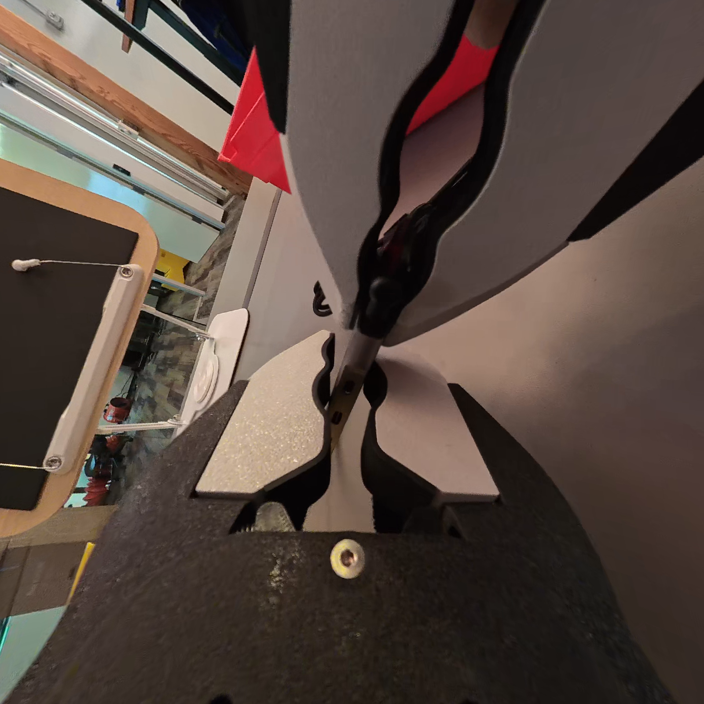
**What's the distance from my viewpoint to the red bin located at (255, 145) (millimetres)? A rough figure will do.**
278

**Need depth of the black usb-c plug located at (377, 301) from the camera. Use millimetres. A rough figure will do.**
71

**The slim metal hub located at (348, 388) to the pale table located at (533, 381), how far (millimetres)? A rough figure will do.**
89

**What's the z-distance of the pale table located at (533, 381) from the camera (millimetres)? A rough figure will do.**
133

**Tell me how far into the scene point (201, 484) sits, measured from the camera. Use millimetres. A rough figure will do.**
64

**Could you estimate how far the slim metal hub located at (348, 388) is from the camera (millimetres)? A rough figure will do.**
101

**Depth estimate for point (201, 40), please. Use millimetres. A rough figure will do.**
1791

